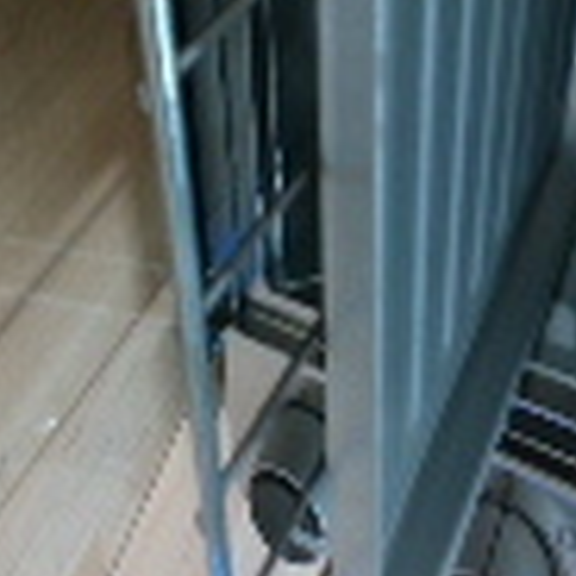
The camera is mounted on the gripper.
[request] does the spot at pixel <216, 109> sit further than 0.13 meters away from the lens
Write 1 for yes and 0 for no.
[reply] 1
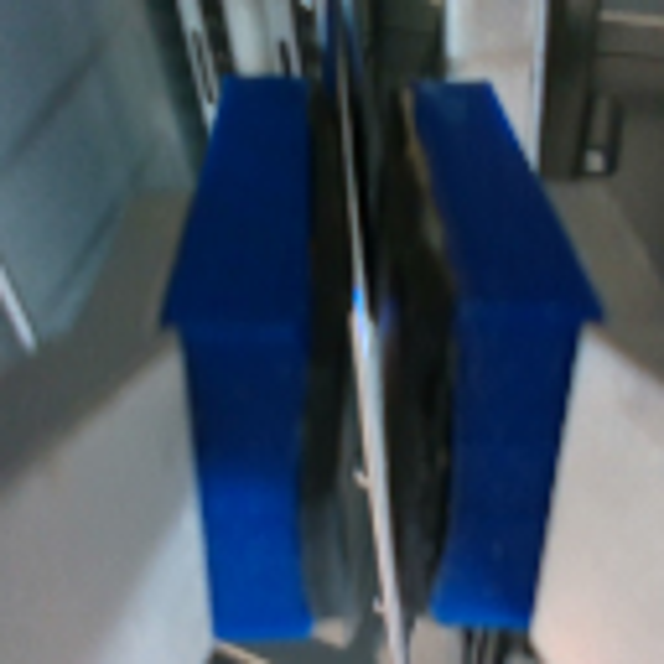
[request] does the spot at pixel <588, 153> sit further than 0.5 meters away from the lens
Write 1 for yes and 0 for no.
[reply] 0
